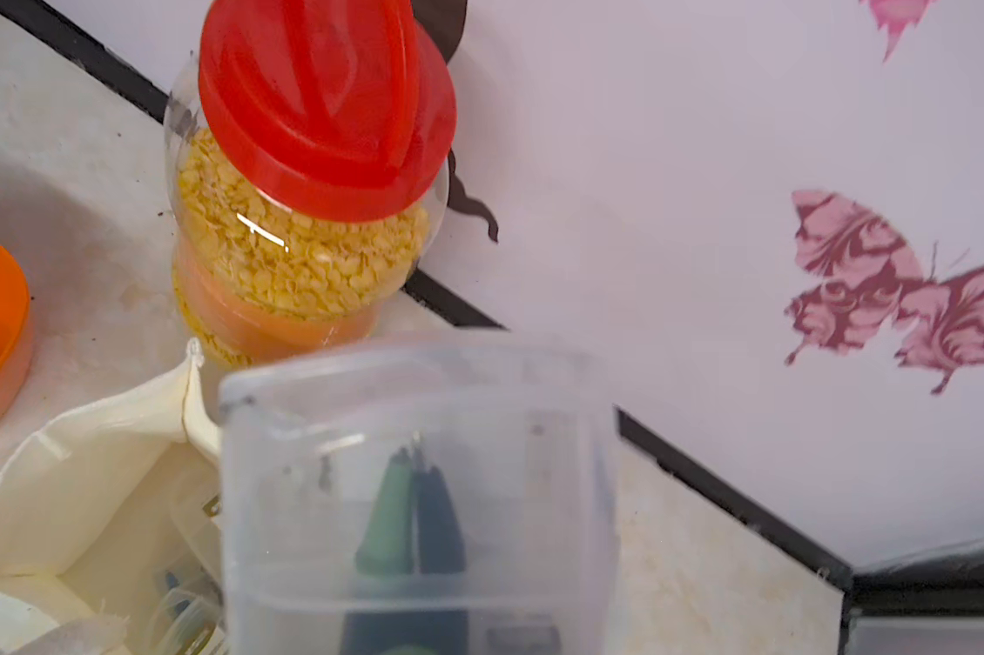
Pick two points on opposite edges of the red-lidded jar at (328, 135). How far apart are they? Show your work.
Real size ≈ 12.8 cm
Opposite edges: (168, 144), (454, 129)
Apparent size = sqrt((454 - 168)^2 + (144 - 129)^2) = 286 px
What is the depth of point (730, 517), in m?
0.514
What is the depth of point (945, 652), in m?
0.514
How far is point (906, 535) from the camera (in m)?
0.525
